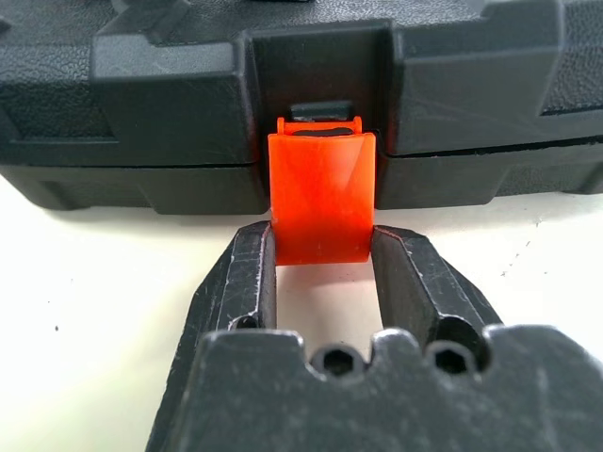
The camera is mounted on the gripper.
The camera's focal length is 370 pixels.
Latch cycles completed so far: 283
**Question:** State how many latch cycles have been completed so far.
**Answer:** 283 cycles

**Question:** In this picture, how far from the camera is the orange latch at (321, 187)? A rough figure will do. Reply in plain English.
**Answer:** In this image, the depth of the orange latch at (321, 187) is roughly 4 in.

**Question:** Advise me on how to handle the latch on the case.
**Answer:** Grip it gently and avoid twisting it.

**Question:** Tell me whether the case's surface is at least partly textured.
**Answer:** Yes, parts of the case have a rough, pebbled texture.

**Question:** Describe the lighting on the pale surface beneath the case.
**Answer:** Bright, with some areas washed out.

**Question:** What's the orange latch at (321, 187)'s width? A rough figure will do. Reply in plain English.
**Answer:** The real-world width of the orange latch at (321, 187) is close to 1 in.

